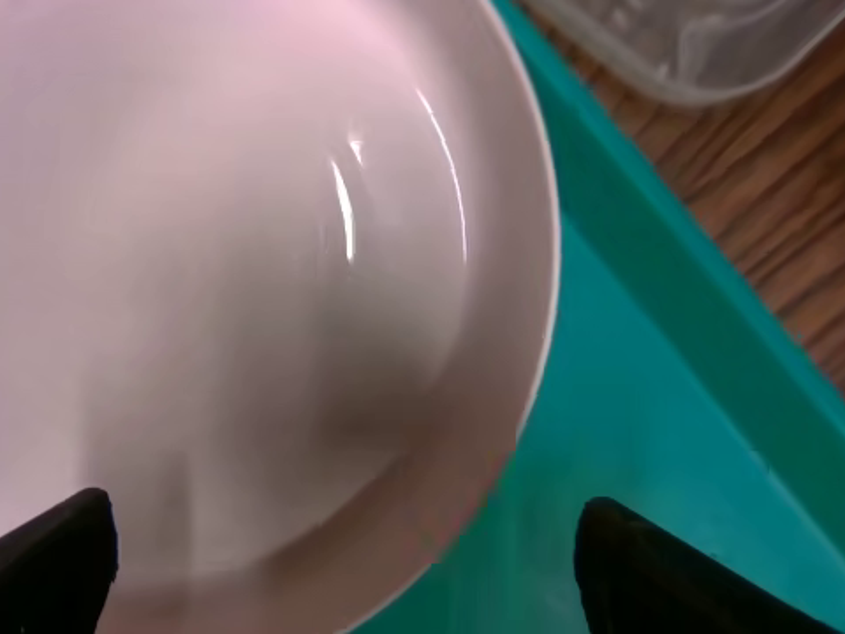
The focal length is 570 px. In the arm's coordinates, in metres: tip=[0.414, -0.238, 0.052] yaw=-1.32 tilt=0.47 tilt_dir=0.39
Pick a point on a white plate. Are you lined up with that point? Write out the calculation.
White plate: pixel (173, 221)
Where the gripper would land: (357, 454)
Gap right in the picture ~ -0.048 m
Gap up in the picture ~ 0.059 m
Picture right, in the arm's axes = (cos(yaw), sin(yaw)) = (cos(-1.32), sin(-1.32)) = (0.248, -0.969)
Picture up, in the arm's axes = (-sin(yaw), cos(yaw)) = (0.969, 0.248)
Move = gap right * picture right + gap up * picture up = -0.048 * (0.248, -0.969) + 0.059 * (0.969, 0.248) = (0.045, 0.061) m
New position = tip + move = (0.414, -0.238) + (0.045, 0.061) = (0.459, -0.177) m
Distance to move = sqrt(0.045**2 + 0.061**2) = 0.076 m
Lined up (within 0.02 m)? 0.076 >= 0.02, so no
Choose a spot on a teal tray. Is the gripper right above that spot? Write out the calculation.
Teal tray: pixel (692, 423)
Where the gripper would land: (357, 454)
Gap right in the picture ~ 0.084 m
Gap up in the picture ~ 0.008 m
Picture right, in the arm's axes = (cos(yaw), sin(yaw)) = (cos(-1.32), sin(-1.32)) = (0.248, -0.969)
Picture up, in the arm's axes = (-sin(yaw), cos(yaw)) = (0.969, 0.248)
Move = gap right * picture right + gap up * picture up = 0.084 * (0.248, -0.969) + 0.008 * (0.969, 0.248) = (0.029, -0.079) m
New position = tip + move = (0.414, -0.238) + (0.029, -0.079) = (0.443, -0.317) m
Distance to move = sqrt(0.029**2 + (-0.079)**2) = 0.084 m
Lined up (within 0.02 m)? 0.084 >= 0.02, so no
